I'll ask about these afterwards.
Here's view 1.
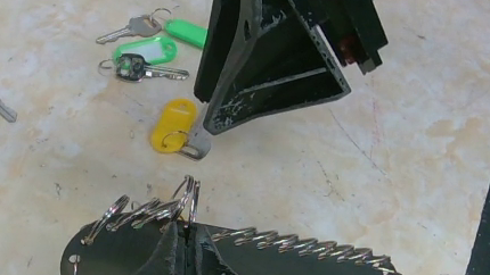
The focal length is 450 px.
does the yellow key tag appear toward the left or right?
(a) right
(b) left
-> b
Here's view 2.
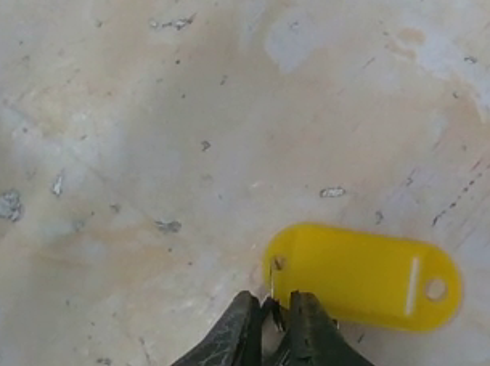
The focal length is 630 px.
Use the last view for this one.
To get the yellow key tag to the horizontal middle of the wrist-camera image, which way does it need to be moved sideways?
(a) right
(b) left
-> b
